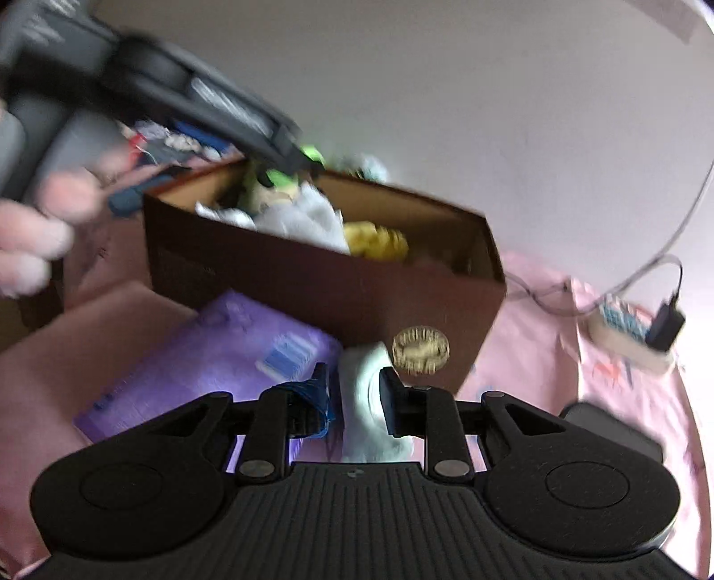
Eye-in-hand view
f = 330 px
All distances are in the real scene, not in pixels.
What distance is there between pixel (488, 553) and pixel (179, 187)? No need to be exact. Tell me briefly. 14 in
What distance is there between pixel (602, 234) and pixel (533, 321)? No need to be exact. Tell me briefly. 12 in
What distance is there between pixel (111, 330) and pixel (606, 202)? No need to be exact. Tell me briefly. 31 in
